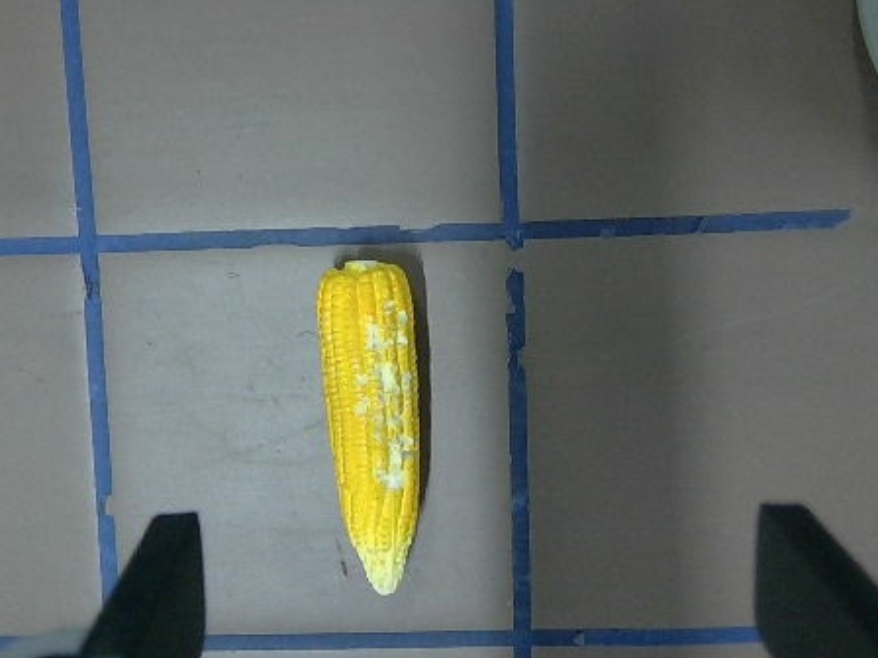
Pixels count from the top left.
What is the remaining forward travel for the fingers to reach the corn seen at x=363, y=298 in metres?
0.311 meters
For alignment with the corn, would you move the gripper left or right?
left
